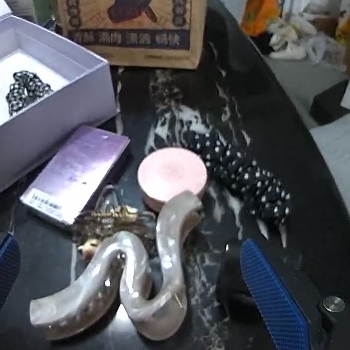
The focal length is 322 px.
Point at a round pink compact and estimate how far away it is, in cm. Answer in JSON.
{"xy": [172, 177], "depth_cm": 22.7}
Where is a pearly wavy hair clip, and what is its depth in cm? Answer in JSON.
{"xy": [121, 281], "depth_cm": 16.5}
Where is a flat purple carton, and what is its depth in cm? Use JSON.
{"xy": [75, 173], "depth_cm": 24.6}
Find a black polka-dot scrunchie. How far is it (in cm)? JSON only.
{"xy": [247, 179], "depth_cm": 22.0}
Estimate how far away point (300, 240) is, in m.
0.20
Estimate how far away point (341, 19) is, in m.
1.54
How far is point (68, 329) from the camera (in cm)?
16.2
